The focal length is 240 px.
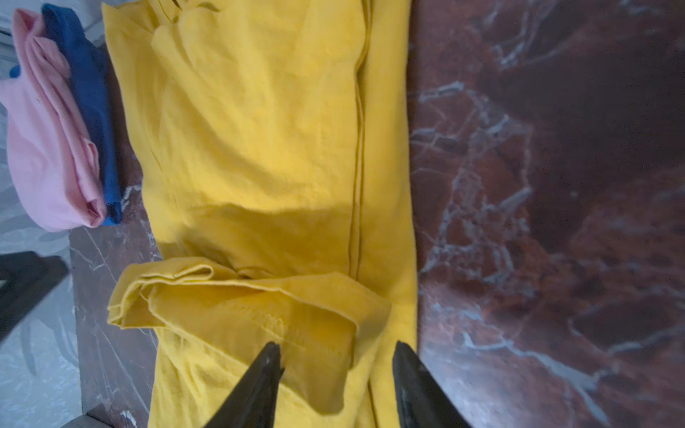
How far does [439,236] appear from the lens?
4.51 inches

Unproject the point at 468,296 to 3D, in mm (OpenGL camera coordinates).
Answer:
(62, -35, -110)

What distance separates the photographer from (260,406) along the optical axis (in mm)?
72

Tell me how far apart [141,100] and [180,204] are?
0.292ft

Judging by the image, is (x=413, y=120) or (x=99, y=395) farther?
(x=99, y=395)

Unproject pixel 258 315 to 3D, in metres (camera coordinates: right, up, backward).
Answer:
(-0.035, -0.043, -0.112)

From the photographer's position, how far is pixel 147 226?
0.266 metres

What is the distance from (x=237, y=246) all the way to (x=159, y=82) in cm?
14.3

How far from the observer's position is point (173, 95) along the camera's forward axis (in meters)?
0.177

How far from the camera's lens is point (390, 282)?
0.393ft

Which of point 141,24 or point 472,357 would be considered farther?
point 141,24

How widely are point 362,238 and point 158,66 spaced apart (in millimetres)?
206

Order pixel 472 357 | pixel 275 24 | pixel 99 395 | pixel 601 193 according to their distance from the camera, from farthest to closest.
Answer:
pixel 99 395
pixel 275 24
pixel 472 357
pixel 601 193

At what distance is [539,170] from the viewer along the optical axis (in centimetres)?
9.4

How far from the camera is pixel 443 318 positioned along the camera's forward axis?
117mm

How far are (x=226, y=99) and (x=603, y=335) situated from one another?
0.214 m

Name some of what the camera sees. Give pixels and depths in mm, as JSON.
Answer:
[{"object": "folded pink t-shirt", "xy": [49, 148], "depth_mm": 264}]

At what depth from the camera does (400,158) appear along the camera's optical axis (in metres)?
0.114
